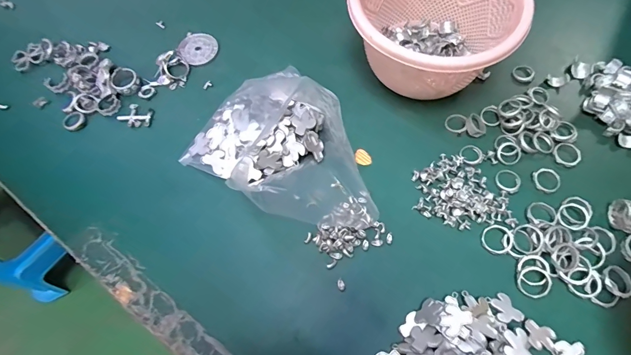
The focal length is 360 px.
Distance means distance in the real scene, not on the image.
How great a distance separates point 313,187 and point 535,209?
0.195 m

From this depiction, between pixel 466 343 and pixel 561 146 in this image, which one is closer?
pixel 466 343

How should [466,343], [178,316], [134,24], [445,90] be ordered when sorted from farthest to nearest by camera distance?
[134,24], [445,90], [178,316], [466,343]

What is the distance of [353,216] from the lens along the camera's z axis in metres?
0.309

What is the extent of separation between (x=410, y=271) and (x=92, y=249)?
271 mm

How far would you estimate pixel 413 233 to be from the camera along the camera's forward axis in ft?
0.994

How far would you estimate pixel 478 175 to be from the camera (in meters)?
0.315

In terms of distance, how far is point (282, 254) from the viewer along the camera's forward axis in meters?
0.308

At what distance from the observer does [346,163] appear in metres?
0.334

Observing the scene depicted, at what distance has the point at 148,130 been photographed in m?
0.369

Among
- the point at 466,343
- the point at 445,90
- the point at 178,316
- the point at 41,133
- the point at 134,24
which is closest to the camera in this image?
the point at 466,343

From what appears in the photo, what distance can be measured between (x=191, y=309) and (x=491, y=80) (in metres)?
0.355

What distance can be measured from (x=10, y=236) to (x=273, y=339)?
1187mm

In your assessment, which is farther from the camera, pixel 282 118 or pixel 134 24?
pixel 134 24

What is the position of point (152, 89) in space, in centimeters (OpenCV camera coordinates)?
(-17.1, -9.3, 38.7)

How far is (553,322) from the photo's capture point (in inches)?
10.42

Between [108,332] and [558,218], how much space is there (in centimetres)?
103.6

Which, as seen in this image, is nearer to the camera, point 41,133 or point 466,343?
point 466,343

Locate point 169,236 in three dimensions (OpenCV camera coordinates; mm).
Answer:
(-128, 52, 324)

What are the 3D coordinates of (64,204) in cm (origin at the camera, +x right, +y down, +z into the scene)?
(-22.8, 2.4, 34.1)

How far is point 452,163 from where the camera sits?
0.319 metres

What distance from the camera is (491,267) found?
0.936 feet

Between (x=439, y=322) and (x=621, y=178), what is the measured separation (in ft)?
0.721
